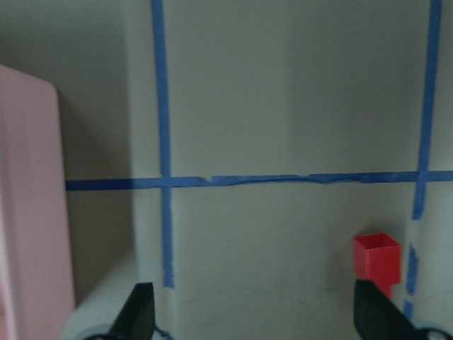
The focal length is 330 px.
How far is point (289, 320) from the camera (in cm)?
32.6
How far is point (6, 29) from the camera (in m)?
0.271
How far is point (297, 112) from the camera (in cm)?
28.9
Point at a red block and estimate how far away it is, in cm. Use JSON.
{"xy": [376, 251], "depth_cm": 28.2}
